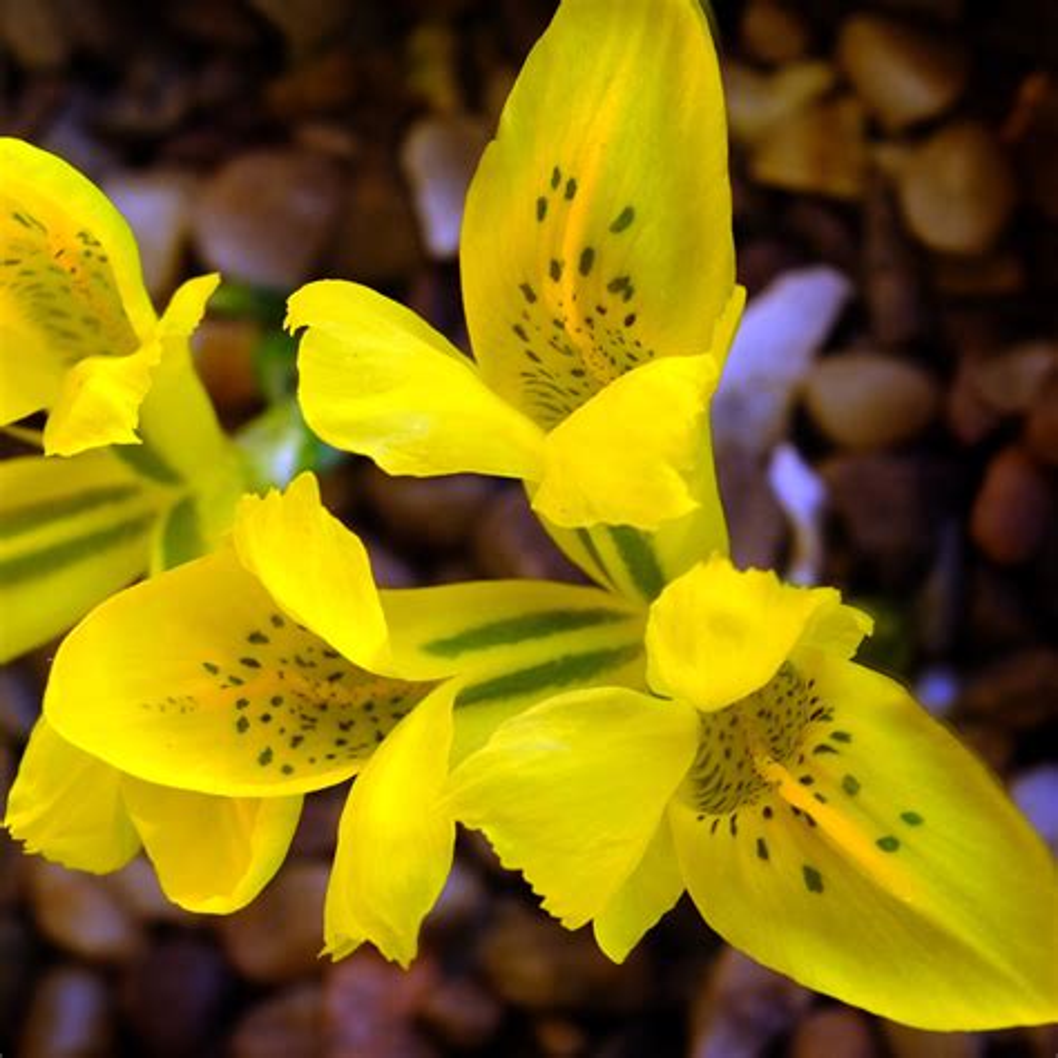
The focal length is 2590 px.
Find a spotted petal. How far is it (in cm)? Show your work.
Position in the image: (219, 688)
Opposite edges: (59, 657), (402, 715)
Apparent size = √((402 - 59)² + (715 - 657)²) = 348 px
Physical size ≈ 2.6 cm
Depth = focal length · physical size / apparent size = 2590 · 2.6 / 348 = 19.4 cm
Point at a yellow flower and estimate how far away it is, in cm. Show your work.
Position in the image: (297, 713)
Opposite edges: (16, 784), (641, 628)
Apparent size = √((641 - 16)² + (784 - 628)²) = 644 px
Physical size ≈ 4.9 cm
Depth = focal length · physical size / apparent size = 2590 · 4.9 / 644 = 19.7 cm
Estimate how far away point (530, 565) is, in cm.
28.3
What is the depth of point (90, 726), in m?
0.19
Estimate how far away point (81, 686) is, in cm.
19.4
